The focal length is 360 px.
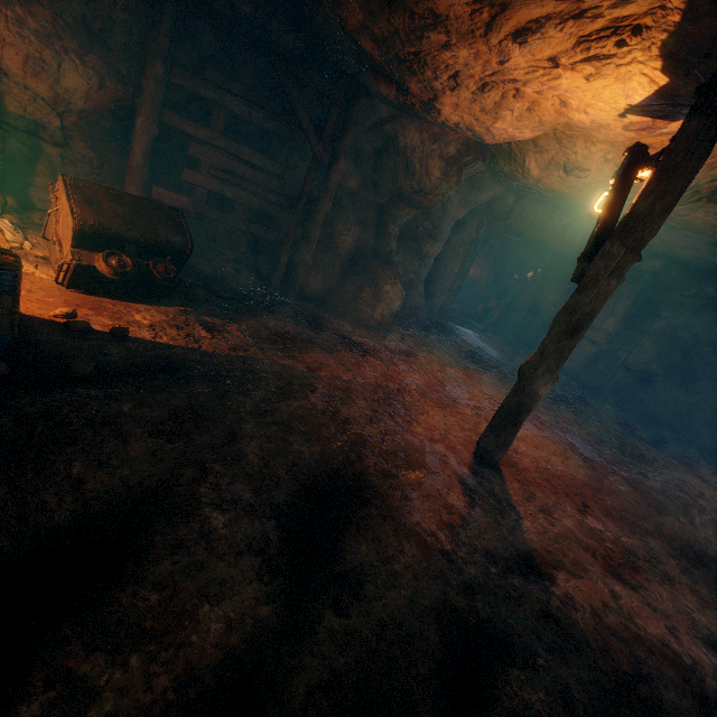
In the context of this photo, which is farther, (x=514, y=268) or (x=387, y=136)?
(x=514, y=268)

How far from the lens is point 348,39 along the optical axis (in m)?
5.30

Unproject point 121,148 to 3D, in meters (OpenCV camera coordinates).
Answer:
(-4.79, -4.25, 7.25)

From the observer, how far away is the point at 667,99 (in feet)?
14.2

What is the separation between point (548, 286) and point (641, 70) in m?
16.6

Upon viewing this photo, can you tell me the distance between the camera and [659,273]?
12.6 metres

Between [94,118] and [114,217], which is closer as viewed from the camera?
[114,217]

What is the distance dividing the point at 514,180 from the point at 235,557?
34.4 ft

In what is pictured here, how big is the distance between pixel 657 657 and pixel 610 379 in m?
13.3

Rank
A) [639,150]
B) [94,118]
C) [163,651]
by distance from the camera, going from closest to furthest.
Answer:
[163,651], [639,150], [94,118]

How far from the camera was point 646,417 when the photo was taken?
13141 millimetres

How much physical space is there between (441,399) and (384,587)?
162 inches

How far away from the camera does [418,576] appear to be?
2.76 meters

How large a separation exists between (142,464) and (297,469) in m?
1.24

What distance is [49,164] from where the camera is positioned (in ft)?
21.6

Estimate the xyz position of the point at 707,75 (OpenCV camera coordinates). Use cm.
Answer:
(353, -286, 362)

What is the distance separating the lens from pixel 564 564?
11.8ft

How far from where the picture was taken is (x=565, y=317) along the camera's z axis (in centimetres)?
423

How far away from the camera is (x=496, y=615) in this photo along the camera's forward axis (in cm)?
265

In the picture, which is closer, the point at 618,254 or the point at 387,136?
the point at 618,254

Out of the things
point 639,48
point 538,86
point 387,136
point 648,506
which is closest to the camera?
point 639,48

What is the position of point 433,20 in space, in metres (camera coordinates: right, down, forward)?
(0.81, -3.65, 3.88)

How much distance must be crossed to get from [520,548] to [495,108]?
638 centimetres
